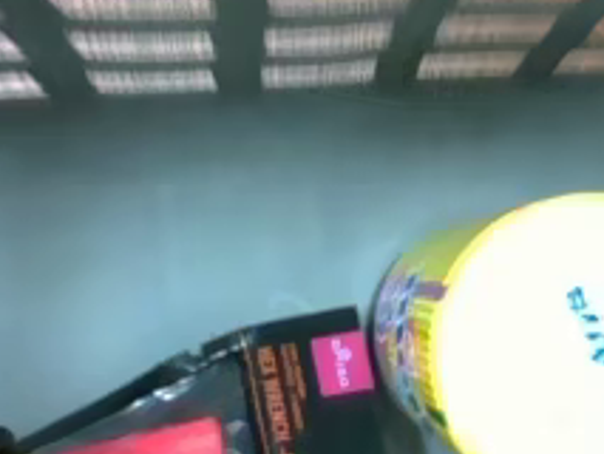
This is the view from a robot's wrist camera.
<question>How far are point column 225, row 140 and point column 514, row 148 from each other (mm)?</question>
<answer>75 mm</answer>
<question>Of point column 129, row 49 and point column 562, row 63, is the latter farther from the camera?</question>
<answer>Yes</answer>
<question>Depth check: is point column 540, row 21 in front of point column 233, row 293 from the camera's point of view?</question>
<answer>Yes</answer>
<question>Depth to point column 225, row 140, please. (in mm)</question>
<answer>About 235 mm from the camera.</answer>
